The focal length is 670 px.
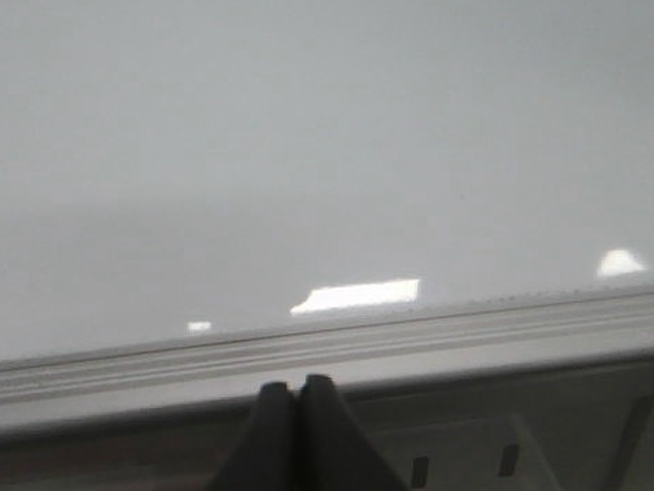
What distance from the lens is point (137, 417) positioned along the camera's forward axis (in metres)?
0.184

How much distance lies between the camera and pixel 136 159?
0.658ft

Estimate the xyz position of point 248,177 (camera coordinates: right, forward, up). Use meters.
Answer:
(-0.024, 0.203, 0.020)

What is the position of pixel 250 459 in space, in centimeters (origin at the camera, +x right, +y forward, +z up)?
(-1.0, 8.6, -2.7)

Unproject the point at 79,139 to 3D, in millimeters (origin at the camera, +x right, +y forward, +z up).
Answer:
(-74, 201, 32)

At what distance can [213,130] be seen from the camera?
20.6 centimetres

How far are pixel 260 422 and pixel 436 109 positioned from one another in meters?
0.144

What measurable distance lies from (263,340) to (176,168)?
0.058m

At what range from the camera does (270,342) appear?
0.623 ft

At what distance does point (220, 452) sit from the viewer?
0.694 ft

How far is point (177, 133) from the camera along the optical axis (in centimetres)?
20.4

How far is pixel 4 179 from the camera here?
0.195 meters

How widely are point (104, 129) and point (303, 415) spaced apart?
5.35 inches

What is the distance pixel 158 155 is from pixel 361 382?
9.0 centimetres

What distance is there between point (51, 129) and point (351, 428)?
5.89 inches

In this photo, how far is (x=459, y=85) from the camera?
219 millimetres

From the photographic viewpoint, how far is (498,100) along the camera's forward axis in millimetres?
218

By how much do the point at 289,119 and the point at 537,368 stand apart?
0.103 meters
